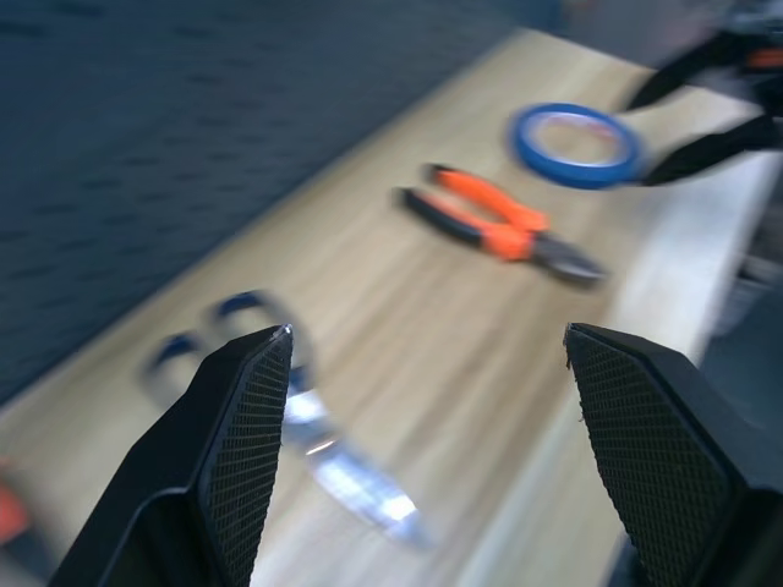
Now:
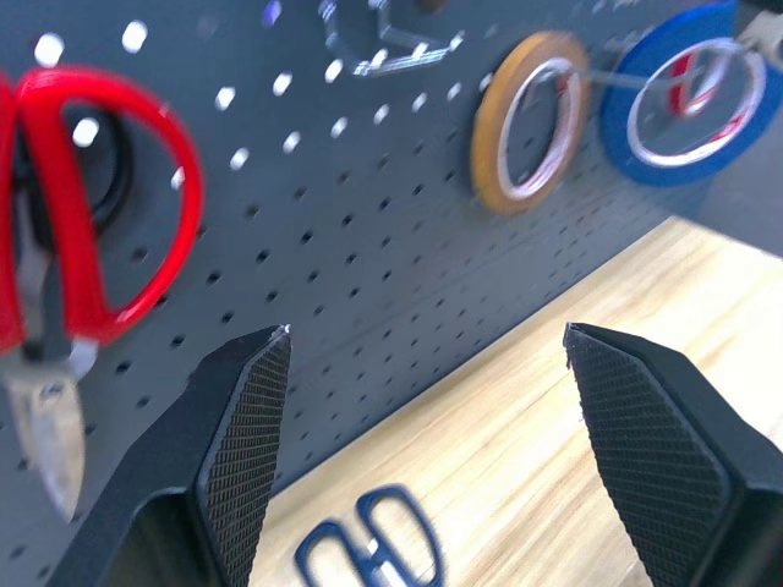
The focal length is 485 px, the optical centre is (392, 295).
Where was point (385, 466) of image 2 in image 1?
[245, 278]
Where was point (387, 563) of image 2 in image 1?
hidden
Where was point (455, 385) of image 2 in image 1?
[316, 197]
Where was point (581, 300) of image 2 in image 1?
[443, 109]
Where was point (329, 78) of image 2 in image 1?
out of view
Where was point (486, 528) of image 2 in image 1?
[356, 318]
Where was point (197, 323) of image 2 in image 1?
out of view
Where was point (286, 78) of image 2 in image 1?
out of view
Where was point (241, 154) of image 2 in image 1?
out of view
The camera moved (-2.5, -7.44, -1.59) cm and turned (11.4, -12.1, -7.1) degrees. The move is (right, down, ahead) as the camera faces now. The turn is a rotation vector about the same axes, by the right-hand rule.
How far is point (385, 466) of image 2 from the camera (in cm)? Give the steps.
In image 1: (245, 278)
Lens distortion: small
Without the rotation = (245, 278) rotated by (-11.4, 12.1, 7.1) degrees = (348, 363)
Disparity in y = 363 − 466 = -103 px
Pixels from centre = 363 − 295 = 68 px
Depth = (focal length × move down − pixels from centre × move ahead) / disparity = (485 × (-7.44) − 68 × (-1.59)) / (-103) = (-3608.4 − (-108.12)) / (-103) = -3500.28 / (-103) = 34.0 cm
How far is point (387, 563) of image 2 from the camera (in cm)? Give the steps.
In image 1: hidden, so can't triangulate
Depth ≈ 28.7 cm
